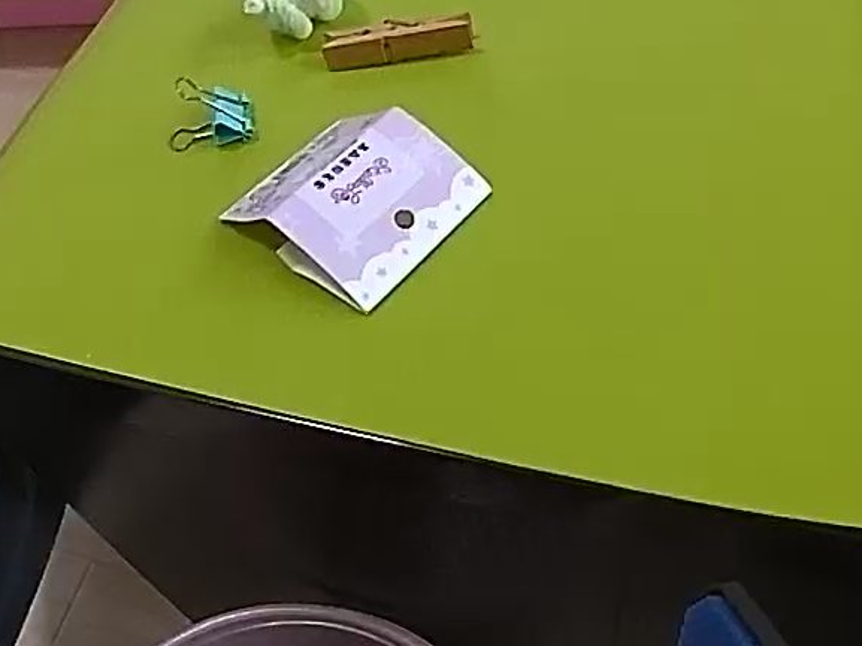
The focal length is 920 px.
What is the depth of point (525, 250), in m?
0.285
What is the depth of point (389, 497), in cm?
29.1
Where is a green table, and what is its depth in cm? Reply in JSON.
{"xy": [752, 127], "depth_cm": 29.2}
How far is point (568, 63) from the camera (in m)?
0.332
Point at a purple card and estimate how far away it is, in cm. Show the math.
Location: (359, 205)
Edge pixels: (292, 268), (430, 130)
Size in the image = √((430 − 292)² + (268 − 130)²) = 195 px
Real size ≈ 6.7 cm
Depth = focal length × real size / size in the image = 920 × 6.7 / 195 = 31.6 cm
